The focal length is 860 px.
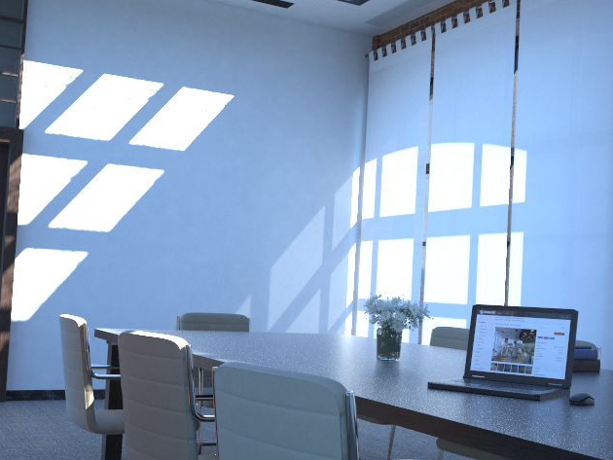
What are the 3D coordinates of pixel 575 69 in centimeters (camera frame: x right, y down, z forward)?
(209, -125, 661)

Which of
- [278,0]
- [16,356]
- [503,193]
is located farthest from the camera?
[278,0]

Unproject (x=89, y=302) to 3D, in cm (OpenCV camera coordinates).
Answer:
(-203, 69, 822)

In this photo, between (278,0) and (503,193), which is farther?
(278,0)

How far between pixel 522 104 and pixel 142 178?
369 centimetres

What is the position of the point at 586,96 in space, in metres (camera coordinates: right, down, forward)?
(2.13, -1.02, 6.48)

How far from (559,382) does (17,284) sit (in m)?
6.20

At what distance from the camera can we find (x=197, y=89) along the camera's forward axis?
8.78 m

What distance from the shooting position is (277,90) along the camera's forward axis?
30.1 ft

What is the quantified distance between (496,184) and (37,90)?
425cm

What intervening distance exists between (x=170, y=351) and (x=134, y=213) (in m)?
5.50

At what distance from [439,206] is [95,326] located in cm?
343

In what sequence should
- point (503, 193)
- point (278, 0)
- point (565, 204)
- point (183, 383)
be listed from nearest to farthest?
point (183, 383) < point (565, 204) < point (503, 193) < point (278, 0)

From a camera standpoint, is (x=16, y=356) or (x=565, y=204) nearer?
(x=565, y=204)

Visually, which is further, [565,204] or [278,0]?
[278,0]

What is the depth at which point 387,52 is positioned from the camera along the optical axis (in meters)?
9.23

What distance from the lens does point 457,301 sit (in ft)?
25.4

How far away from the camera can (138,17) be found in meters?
8.55

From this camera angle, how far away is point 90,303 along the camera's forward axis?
8.23 metres

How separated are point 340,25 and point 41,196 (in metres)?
3.62

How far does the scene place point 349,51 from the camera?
377 inches

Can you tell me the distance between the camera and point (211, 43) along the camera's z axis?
8.87m

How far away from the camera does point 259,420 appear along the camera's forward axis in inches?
79.3
